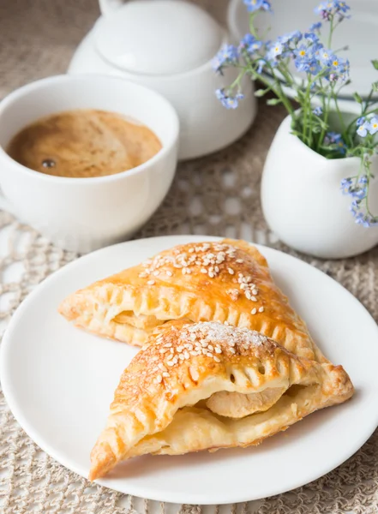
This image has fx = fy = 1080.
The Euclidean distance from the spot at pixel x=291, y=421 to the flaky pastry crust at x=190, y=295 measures 82 mm.
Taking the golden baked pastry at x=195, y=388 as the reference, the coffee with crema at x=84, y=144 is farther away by 139 mm.
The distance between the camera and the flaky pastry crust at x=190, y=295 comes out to 535 mm.
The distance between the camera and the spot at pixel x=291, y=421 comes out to 499 mm.
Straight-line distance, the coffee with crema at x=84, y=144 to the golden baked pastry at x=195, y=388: 196 mm.
